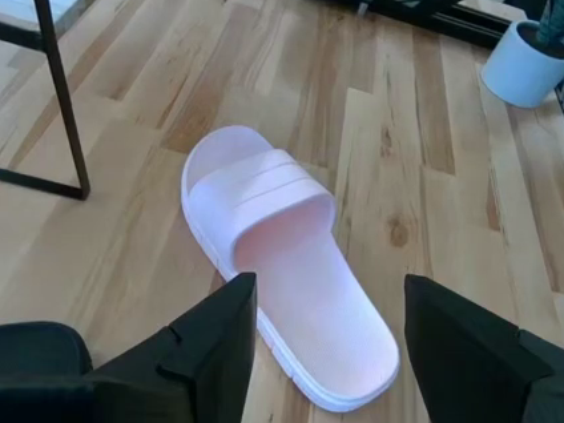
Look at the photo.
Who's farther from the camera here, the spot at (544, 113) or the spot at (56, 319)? the spot at (544, 113)
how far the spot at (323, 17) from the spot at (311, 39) 6.7 centimeters
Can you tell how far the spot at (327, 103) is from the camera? 50.0 centimeters
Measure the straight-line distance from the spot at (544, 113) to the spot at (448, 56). 15.8 centimeters
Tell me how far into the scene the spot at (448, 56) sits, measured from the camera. 63.1 centimeters
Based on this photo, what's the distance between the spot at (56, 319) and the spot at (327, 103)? 35.3 centimeters
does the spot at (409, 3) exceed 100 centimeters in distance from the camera no
